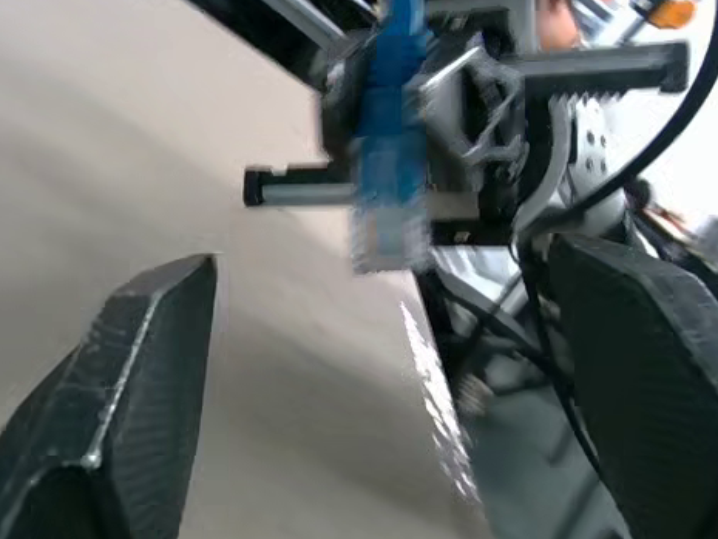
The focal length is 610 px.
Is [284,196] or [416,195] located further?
[284,196]

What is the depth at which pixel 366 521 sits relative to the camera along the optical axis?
0.23 m

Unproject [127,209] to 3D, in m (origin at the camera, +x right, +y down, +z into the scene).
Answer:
(-0.103, -0.027, 0.264)

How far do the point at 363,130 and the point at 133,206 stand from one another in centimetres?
19.8

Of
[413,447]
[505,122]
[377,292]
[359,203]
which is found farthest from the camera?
[377,292]

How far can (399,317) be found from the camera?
0.37m

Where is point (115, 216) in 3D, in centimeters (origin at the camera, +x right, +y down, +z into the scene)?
(-10.4, -2.3, 25.5)

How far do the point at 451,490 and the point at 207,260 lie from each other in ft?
0.69

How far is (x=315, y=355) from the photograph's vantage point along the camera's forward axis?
0.28m

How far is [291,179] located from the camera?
0.16 meters

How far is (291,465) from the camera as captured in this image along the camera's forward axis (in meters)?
0.22

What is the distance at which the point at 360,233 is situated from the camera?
3.73 inches

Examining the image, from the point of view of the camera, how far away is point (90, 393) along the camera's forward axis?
6.1cm

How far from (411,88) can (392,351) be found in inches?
9.55

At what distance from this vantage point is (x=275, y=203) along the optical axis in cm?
16.0

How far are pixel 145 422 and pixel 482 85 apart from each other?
10.8 cm

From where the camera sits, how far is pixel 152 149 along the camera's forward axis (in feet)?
1.04

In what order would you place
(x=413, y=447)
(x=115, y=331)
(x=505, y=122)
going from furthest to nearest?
(x=413, y=447) > (x=505, y=122) > (x=115, y=331)

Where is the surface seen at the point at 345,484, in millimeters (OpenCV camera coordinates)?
(-5, 80, 231)

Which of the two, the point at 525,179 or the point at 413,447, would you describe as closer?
the point at 525,179

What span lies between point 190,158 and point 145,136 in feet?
0.09

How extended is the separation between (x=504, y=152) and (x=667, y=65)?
0.04 m

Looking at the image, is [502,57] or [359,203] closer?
[359,203]
